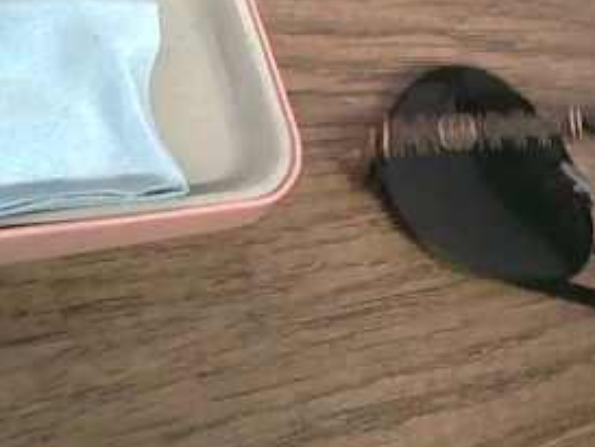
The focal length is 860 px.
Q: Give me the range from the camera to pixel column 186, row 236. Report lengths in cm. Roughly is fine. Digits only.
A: 18
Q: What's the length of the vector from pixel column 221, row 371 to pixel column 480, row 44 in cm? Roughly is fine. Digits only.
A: 12
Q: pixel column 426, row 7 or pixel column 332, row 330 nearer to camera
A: pixel column 332, row 330
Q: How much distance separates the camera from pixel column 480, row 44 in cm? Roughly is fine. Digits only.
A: 24
